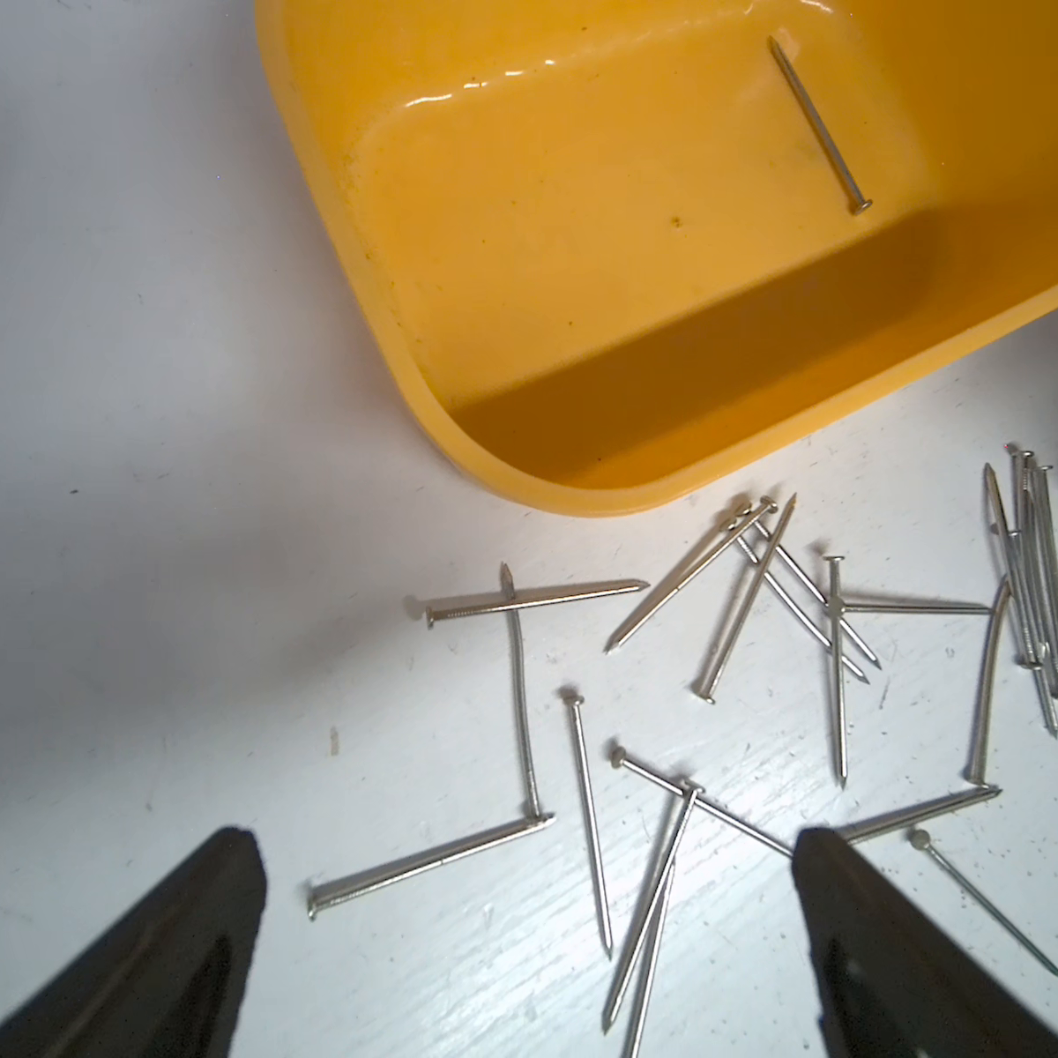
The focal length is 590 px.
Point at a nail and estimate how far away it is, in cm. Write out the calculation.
Pixel: (745, 604)
Opposite edges: (703, 699), (792, 494)
Size in pixels = sqrt((792 - 703)**2 + (699 - 494)**2) = 223 px
True size ~ 7.3 cm
Distance from the camera = focal length * true size / size in pixels = 590 * 7.3 / 223 = 19.3 cm
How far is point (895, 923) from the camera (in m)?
0.07
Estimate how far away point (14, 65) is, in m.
0.18
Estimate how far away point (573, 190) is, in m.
0.21
